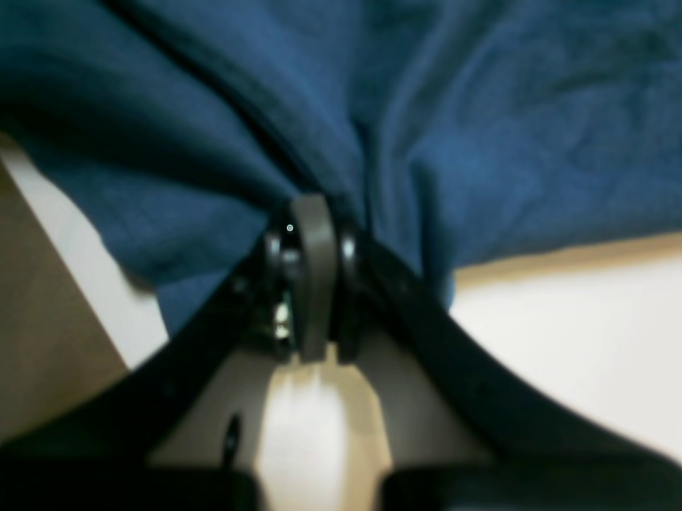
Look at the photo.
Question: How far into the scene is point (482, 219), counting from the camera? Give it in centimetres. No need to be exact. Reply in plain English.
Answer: Point (482, 219) sits about 12 cm away.

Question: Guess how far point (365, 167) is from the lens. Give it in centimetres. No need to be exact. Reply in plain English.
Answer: 12 cm, roughly.

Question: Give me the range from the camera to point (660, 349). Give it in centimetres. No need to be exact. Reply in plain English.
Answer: 14 cm from the camera.

